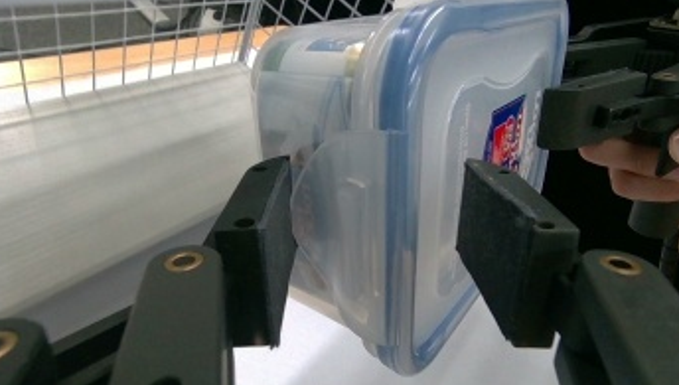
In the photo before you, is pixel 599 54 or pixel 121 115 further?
pixel 121 115

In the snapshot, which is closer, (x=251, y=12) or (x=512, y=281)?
(x=512, y=281)

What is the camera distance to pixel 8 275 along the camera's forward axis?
0.817 feet

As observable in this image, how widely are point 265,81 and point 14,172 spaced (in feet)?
0.850

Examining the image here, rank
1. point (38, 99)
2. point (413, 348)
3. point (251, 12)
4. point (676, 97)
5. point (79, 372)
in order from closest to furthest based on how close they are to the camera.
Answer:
point (79, 372) → point (413, 348) → point (676, 97) → point (38, 99) → point (251, 12)

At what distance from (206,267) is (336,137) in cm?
4.7

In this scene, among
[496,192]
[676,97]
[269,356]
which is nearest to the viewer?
[496,192]

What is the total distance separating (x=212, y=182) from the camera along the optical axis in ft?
1.155

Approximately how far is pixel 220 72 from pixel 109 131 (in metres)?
0.146

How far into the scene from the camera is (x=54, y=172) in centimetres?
30.3

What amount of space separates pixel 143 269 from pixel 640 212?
1.033 feet

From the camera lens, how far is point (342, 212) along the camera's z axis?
0.111m

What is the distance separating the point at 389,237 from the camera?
0.340ft

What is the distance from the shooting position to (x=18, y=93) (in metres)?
0.337

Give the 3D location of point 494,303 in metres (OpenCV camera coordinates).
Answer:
(0.034, 0.024, 0.092)

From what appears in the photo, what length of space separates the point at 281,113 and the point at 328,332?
232 millimetres

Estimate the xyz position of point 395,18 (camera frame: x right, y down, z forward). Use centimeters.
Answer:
(1.3, -3.9, 9.8)

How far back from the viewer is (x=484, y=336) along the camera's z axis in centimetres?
37.1

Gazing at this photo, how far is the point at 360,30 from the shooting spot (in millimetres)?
112

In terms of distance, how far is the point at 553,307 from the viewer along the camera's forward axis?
0.080 metres

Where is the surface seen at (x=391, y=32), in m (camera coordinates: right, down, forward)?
(0.012, -0.035, 0.095)

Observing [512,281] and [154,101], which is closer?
[512,281]

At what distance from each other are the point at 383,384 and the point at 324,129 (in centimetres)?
25.2
